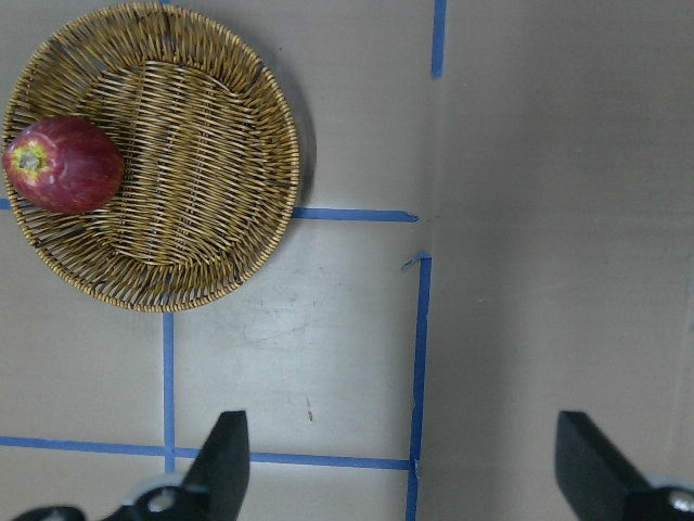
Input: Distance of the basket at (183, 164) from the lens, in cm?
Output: 45.2 cm
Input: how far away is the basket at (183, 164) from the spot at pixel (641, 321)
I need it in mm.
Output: 438 mm
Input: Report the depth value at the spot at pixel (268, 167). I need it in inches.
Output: 17.5 in
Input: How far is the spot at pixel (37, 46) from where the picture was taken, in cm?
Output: 45.1 cm
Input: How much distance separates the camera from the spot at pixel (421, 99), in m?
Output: 0.442 m
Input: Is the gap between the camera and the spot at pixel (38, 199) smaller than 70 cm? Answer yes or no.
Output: yes
